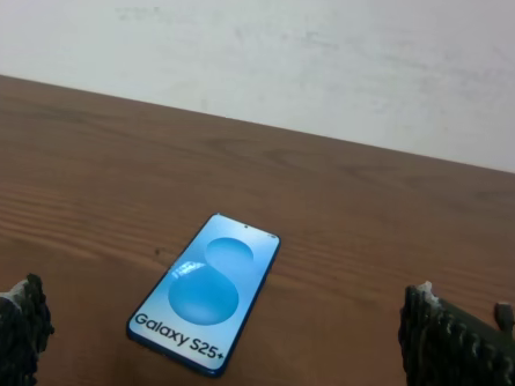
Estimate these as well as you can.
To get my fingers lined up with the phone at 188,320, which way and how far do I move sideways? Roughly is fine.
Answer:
Looks like 3 cm to the left.
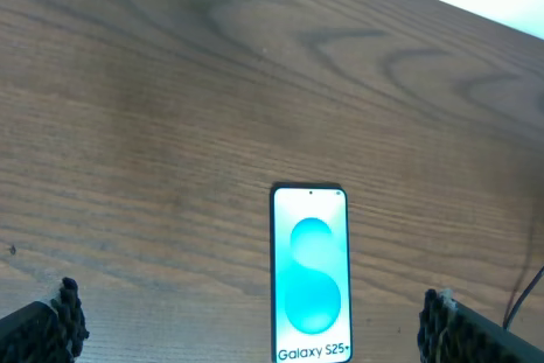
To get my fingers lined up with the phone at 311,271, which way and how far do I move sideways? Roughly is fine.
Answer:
Looks like 5 cm to the right.
